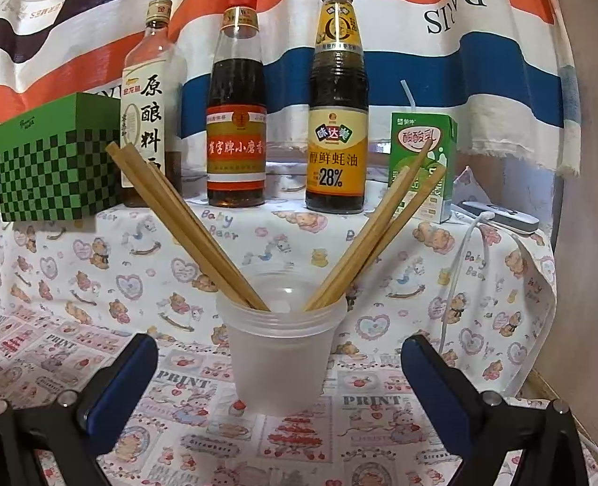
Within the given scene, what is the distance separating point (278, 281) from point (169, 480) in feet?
0.628

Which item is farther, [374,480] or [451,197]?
[451,197]

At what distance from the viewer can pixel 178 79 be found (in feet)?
0.848

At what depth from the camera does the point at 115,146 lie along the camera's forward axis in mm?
136

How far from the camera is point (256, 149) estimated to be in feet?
0.881

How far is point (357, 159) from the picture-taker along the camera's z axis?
251mm

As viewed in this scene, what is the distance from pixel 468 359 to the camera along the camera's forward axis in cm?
27.3

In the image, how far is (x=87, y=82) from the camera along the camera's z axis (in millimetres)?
284

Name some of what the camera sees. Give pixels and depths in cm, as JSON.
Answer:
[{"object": "worktop", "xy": [235, 453], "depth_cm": 16.0}, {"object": "translucent plastic cup", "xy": [280, 354], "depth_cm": 17.7}]

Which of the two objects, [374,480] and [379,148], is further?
[379,148]

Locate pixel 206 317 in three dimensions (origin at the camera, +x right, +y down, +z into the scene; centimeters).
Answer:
(-9.5, 7.6, 27.8)

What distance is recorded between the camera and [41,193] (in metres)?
0.215

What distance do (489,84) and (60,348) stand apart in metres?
0.509

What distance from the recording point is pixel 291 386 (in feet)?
0.632

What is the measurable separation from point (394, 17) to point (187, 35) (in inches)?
9.30

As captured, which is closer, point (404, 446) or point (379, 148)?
point (404, 446)

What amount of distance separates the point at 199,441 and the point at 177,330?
14.3 cm

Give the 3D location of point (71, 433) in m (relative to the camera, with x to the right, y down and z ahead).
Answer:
(-0.055, 0.047, 0.042)
